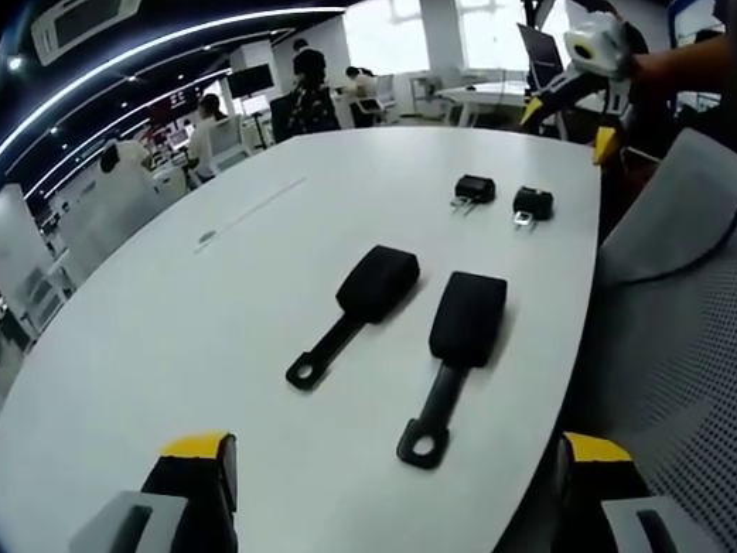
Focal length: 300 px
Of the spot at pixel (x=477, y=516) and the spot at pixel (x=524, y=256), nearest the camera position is the spot at pixel (x=477, y=516).
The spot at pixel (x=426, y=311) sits 26.0 centimeters from the camera.
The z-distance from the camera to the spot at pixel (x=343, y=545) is 12.8 centimeters.
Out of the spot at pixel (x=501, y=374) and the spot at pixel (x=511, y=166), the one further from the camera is the spot at pixel (x=511, y=166).
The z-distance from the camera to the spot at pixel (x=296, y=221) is 45.6 centimeters.
